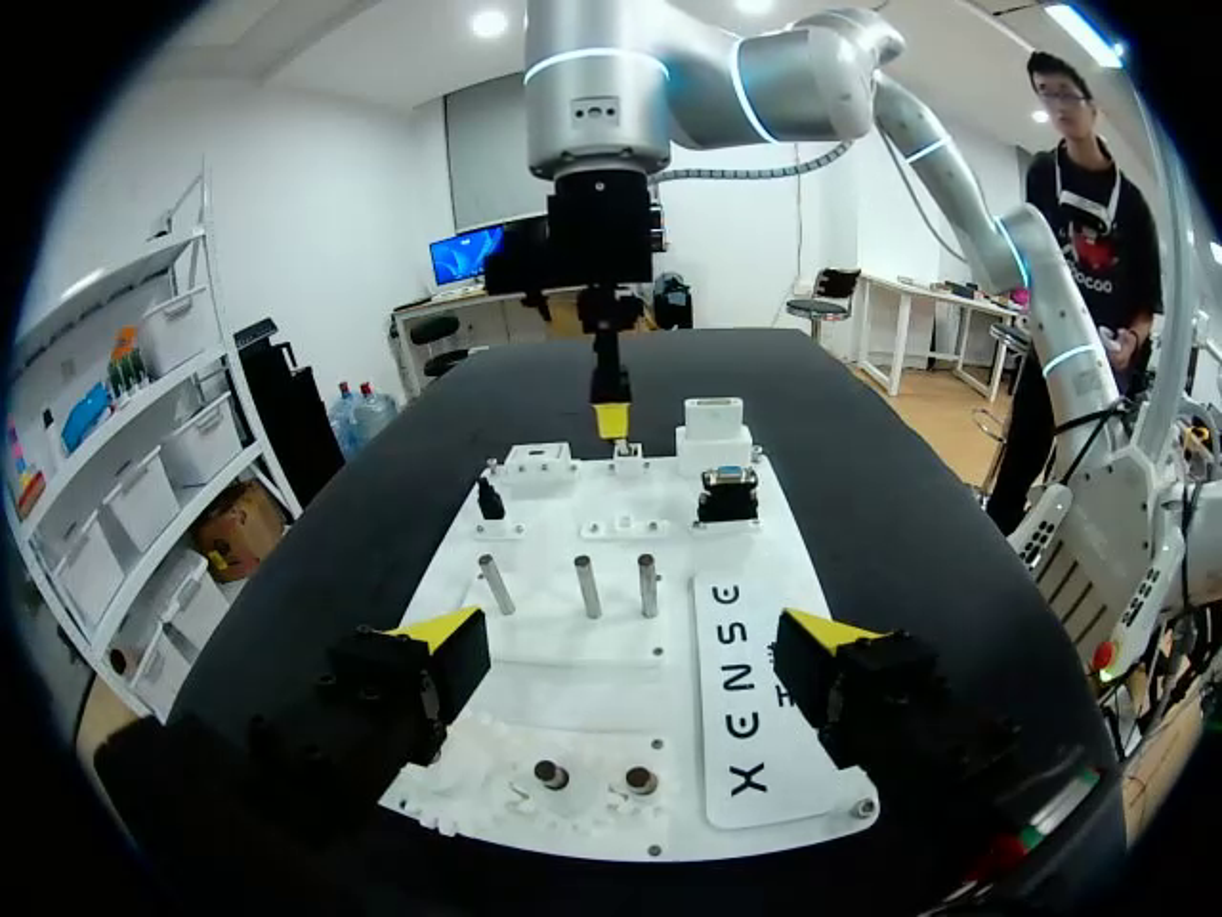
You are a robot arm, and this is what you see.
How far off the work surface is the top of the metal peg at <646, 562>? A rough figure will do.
5 cm
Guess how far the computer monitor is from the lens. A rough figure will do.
243 cm
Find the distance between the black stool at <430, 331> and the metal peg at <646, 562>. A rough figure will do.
229 cm
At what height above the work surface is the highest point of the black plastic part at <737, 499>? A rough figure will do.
5 cm
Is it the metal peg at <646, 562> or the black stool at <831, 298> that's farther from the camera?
the black stool
